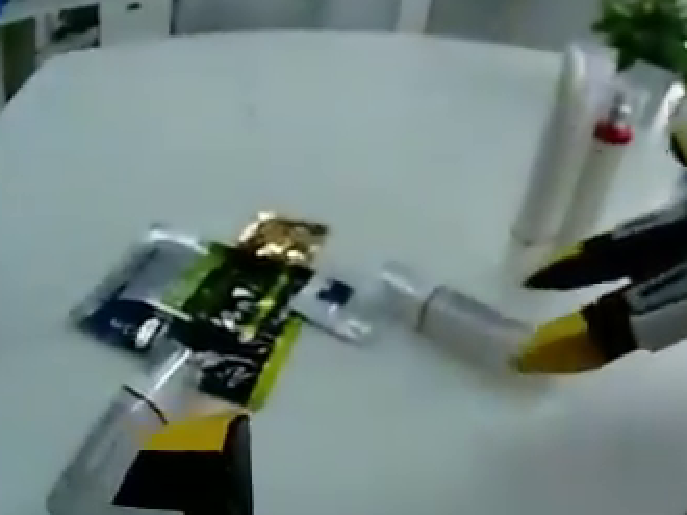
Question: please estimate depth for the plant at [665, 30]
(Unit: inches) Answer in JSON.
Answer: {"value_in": 27.2}

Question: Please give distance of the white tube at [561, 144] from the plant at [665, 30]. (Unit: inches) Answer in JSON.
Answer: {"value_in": 32.2}

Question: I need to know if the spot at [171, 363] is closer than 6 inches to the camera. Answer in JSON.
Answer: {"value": false}

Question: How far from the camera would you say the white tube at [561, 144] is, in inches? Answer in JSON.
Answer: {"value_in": 10.3}

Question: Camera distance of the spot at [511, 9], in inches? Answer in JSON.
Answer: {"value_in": 101.6}

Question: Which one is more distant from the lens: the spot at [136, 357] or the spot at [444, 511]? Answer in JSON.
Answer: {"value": "spot at [136, 357]"}

